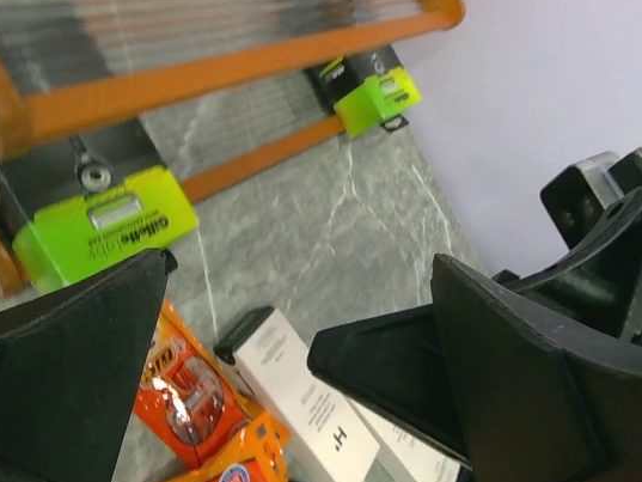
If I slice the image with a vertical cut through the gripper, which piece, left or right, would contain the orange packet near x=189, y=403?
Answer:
left
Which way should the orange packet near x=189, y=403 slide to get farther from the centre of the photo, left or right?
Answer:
left
